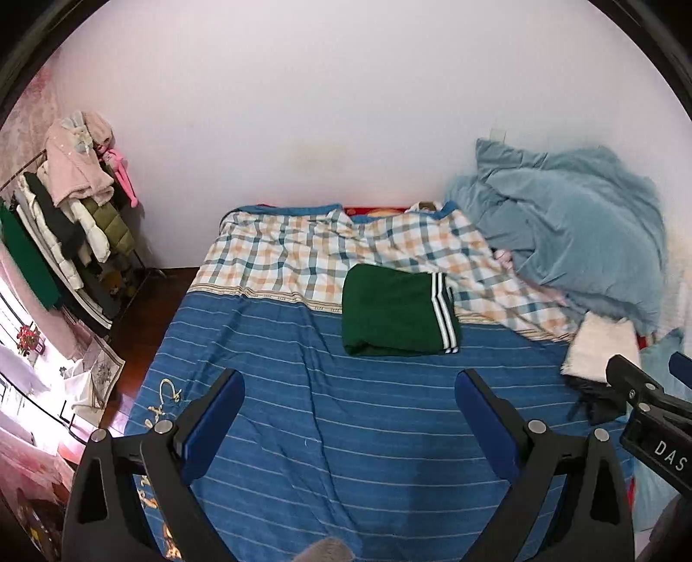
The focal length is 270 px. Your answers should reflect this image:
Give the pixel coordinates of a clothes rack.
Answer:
[64,225]

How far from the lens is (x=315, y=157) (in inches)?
39.87

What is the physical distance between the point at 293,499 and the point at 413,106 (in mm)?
1261

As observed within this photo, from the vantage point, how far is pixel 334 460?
484 mm

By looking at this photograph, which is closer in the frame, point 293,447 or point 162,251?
point 293,447

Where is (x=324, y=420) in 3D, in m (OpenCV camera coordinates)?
(-0.051, 0.293, 0.552)

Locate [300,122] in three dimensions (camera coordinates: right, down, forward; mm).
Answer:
(-188, -680, 902)

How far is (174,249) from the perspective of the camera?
141.9 centimetres

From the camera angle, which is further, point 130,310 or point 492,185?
point 130,310

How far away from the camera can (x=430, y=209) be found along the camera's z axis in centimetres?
101.5

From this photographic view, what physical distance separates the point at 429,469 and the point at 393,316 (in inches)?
15.75

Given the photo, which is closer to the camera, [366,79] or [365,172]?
[366,79]

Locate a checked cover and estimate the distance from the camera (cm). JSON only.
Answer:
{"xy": [302, 254], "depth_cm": 92.9}

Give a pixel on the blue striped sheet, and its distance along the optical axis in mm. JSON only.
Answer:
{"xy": [346, 432], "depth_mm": 530}

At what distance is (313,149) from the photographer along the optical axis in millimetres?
986

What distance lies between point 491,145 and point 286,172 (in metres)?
0.887

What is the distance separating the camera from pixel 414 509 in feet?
1.286

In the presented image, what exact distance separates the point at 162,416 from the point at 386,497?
1.917 feet

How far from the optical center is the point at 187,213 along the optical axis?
1228 mm

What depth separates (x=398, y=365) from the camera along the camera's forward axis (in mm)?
641
